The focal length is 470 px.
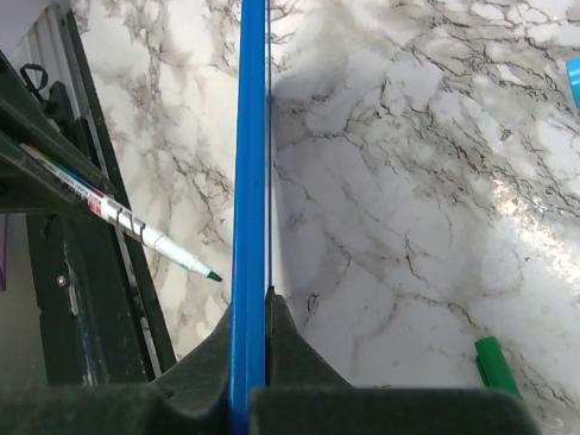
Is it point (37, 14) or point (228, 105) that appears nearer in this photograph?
point (228, 105)

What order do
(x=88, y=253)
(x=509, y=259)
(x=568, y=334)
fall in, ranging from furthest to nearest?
(x=88, y=253) → (x=509, y=259) → (x=568, y=334)

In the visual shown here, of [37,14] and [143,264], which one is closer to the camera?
[143,264]

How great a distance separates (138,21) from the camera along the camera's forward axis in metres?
0.547

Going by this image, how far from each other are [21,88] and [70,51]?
1.520ft

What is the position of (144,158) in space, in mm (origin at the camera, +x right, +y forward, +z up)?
(-143, 457, 57)

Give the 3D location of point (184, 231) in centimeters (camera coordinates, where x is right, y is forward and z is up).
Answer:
(-8.9, 39.2, -1.2)

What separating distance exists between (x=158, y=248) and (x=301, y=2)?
272 millimetres

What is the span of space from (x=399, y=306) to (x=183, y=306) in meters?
0.178

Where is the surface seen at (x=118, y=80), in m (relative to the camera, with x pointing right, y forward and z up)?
(-0.195, 0.533, 0.156)

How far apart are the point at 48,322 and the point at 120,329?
0.396ft

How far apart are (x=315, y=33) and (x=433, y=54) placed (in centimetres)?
10.6

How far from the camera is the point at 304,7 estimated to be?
39.2 centimetres

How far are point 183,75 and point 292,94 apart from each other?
5.78 inches

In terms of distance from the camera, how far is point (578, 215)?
0.764ft

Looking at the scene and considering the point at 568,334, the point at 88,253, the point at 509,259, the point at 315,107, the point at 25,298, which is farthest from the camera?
the point at 25,298

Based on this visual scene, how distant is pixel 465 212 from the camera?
265 millimetres

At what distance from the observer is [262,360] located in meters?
0.085

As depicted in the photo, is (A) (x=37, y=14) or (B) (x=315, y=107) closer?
(B) (x=315, y=107)

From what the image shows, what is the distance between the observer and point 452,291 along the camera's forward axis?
0.255 m

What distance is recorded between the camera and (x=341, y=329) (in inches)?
11.19

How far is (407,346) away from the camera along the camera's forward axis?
0.259 meters

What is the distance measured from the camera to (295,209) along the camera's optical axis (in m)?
0.333
